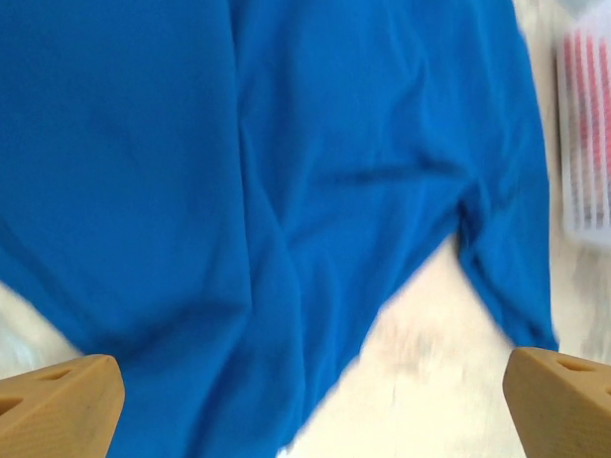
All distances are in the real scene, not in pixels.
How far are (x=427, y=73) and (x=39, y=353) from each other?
33.0cm

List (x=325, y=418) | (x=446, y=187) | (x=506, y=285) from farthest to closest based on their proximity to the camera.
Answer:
(x=506, y=285), (x=446, y=187), (x=325, y=418)

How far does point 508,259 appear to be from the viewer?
37.2 centimetres

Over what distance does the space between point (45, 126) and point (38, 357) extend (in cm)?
11.6

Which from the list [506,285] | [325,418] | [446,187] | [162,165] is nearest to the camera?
[162,165]

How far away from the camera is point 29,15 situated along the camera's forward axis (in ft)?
0.64

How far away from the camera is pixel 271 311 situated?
239 mm

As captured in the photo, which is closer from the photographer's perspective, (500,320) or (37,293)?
(37,293)

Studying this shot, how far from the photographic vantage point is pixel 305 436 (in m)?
0.26

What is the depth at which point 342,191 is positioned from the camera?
0.28 metres

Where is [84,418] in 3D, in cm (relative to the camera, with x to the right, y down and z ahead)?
(-4.7, 4.0, 8.1)

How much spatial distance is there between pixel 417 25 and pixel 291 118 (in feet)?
0.52

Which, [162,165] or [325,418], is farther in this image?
[325,418]

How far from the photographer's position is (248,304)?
0.759 feet

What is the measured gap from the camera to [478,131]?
1.198ft

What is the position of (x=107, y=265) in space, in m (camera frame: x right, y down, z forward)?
(-0.107, 0.019, 0.207)

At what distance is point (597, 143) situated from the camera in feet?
1.39

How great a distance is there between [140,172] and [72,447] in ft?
0.54

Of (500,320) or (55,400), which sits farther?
(500,320)

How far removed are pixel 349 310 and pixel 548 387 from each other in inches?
8.15

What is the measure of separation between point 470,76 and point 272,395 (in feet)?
1.07

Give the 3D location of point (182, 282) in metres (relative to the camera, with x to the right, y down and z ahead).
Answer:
(-0.072, 0.031, 0.226)

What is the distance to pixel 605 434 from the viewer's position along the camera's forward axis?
0.210 ft
